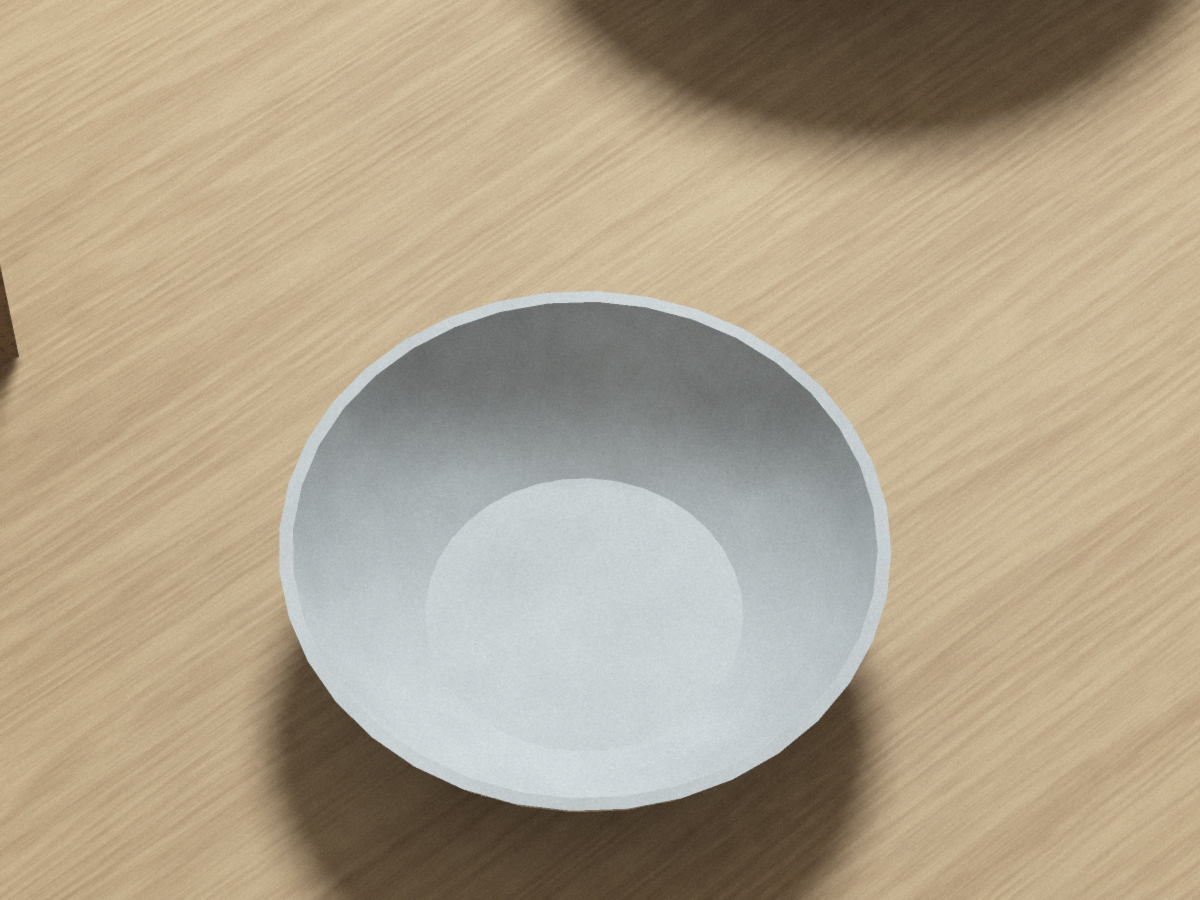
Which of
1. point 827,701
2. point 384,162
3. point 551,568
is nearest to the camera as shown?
point 827,701

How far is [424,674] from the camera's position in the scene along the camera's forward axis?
0.848 metres

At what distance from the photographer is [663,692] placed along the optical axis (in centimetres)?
84.9

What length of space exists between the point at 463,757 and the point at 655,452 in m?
0.095

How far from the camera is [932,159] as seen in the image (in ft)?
3.079

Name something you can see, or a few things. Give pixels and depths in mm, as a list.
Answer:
- bowl [584,551]: 870 mm

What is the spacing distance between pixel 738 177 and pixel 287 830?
209mm

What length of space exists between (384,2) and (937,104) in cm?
14.3

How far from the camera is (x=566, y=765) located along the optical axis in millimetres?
835

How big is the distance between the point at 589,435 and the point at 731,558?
4.5cm

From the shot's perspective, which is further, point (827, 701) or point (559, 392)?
point (559, 392)

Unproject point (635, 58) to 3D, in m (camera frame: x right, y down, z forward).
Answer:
(0.009, -0.099, 0.955)

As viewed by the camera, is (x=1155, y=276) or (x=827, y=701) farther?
(x=1155, y=276)

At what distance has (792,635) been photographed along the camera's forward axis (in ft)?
2.783

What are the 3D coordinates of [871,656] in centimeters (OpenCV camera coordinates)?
(6.2, 4.7, 86.0)

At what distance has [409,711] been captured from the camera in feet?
2.738

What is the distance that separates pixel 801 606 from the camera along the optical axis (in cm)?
85.1

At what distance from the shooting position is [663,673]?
0.852 meters
